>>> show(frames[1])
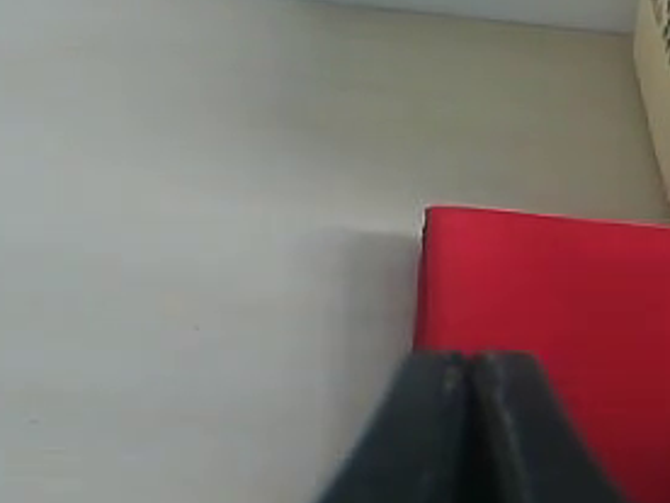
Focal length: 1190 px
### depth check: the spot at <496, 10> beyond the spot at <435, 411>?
yes

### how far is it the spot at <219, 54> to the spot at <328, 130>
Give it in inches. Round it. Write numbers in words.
four inches

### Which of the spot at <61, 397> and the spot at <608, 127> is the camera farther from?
the spot at <608, 127>

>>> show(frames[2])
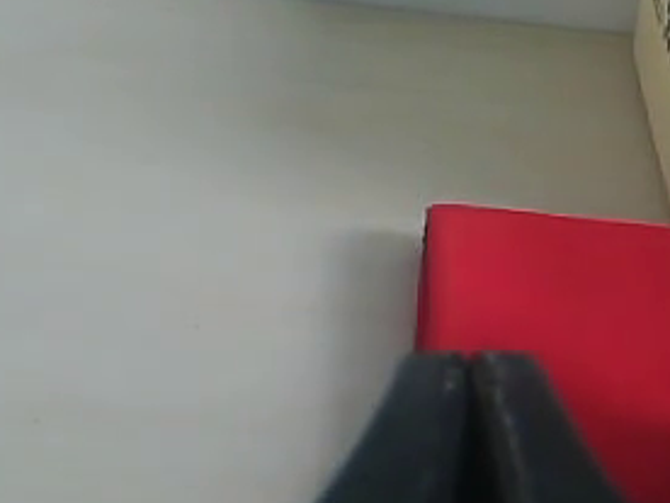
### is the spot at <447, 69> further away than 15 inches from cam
yes

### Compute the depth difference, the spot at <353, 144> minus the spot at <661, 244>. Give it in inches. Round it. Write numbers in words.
four inches

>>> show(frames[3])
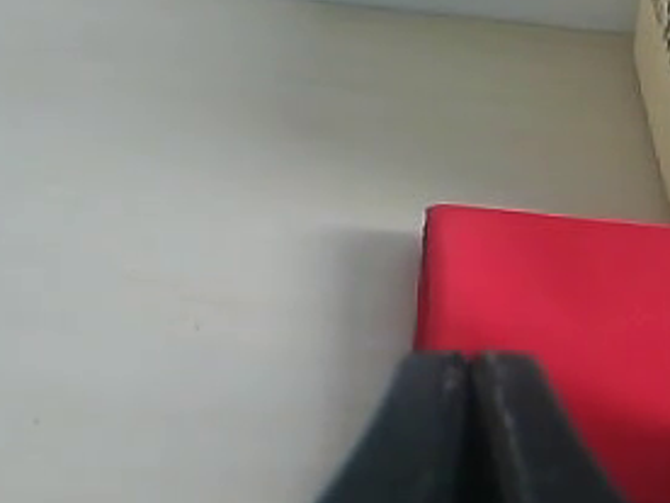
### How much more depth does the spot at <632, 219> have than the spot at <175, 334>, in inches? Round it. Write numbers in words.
three inches

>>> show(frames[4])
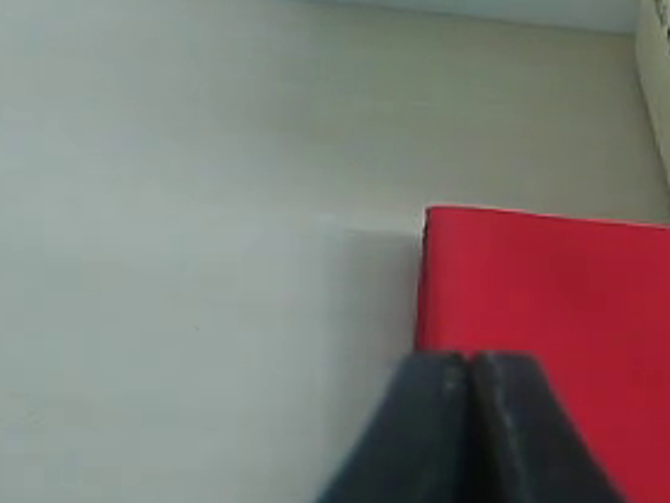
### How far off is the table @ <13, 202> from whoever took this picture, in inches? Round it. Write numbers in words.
twenty inches

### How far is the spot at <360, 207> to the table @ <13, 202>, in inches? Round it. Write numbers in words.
five inches

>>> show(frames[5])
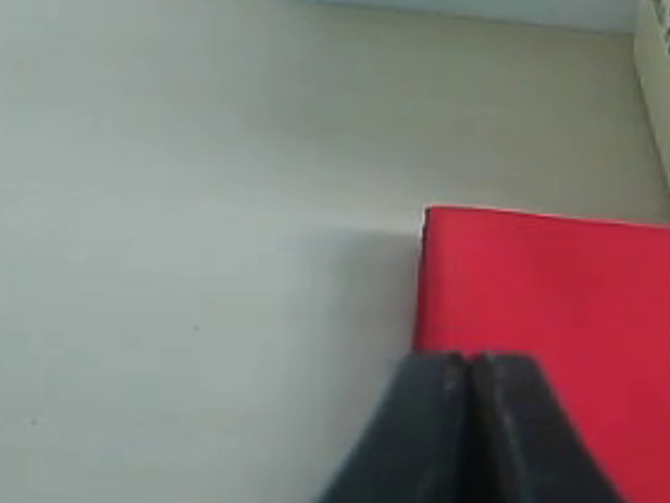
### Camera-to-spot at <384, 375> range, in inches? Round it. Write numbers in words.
seventeen inches

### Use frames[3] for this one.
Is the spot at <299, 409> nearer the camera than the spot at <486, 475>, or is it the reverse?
the spot at <486, 475>

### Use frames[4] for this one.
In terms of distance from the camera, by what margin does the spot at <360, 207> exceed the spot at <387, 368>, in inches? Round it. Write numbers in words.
three inches

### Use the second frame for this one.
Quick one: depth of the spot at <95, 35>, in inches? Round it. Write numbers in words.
twenty-five inches

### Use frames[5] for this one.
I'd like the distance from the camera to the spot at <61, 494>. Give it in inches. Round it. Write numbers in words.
fifteen inches

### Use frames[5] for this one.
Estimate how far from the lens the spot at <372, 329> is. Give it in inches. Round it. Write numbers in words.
eighteen inches

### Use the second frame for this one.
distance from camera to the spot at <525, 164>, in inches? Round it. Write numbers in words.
twenty-two inches

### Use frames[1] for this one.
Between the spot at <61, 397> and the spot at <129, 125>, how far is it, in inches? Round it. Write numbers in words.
seven inches

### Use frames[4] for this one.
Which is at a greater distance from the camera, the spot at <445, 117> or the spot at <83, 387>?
the spot at <445, 117>

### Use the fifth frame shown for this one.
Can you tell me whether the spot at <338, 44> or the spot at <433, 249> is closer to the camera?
the spot at <433, 249>

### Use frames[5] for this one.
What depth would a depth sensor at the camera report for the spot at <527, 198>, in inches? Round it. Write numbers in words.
twenty-one inches

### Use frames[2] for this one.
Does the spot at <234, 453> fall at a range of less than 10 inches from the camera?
no

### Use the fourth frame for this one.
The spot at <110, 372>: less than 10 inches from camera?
no

